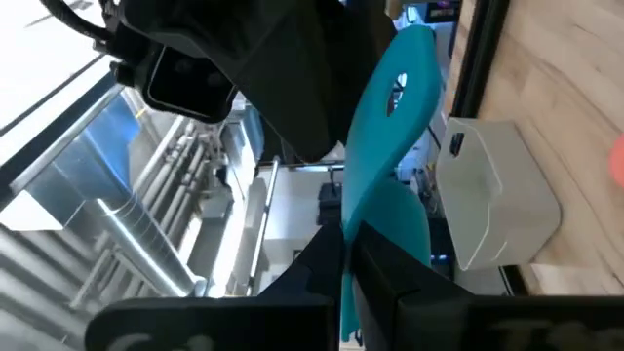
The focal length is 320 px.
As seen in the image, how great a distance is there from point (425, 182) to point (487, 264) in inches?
146.96

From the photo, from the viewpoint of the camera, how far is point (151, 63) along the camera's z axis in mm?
151

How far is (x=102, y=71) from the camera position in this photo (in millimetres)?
2164

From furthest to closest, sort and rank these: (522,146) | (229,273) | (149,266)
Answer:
(229,273), (149,266), (522,146)

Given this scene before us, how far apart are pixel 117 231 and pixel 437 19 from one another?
277.3 cm

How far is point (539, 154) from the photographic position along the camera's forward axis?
38.2 centimetres

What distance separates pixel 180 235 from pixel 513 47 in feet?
12.023

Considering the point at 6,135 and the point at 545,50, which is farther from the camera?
the point at 6,135

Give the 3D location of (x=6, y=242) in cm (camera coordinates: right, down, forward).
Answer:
(-189.5, 38.9, 192.2)

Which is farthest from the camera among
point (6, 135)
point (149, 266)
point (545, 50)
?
point (149, 266)

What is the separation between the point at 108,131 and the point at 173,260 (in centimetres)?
125.4

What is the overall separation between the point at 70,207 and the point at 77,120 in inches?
22.28

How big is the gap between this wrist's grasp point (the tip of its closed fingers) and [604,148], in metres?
0.311

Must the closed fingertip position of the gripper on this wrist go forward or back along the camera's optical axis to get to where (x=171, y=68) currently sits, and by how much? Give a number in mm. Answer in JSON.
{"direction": "forward", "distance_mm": 48}

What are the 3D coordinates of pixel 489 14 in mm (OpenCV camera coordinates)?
(259, -245, 464)

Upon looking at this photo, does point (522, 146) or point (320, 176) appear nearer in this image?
point (522, 146)

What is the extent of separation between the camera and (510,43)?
1.444ft

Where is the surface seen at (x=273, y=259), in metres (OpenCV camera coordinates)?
(-0.570, 1.107, 4.323)

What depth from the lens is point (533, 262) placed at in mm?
402

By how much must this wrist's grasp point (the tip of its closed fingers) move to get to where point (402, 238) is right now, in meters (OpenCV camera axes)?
(0.021, 0.002, 0.004)

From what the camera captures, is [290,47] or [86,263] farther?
[86,263]

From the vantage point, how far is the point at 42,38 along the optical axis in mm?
1958

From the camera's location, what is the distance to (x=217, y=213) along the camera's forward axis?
3.980m

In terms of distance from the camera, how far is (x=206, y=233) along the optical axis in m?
3.849

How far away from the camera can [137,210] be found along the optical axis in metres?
2.378

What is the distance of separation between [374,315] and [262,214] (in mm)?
4610

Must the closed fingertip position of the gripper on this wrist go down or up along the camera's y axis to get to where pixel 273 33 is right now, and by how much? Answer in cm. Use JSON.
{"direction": "up", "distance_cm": 6.2}
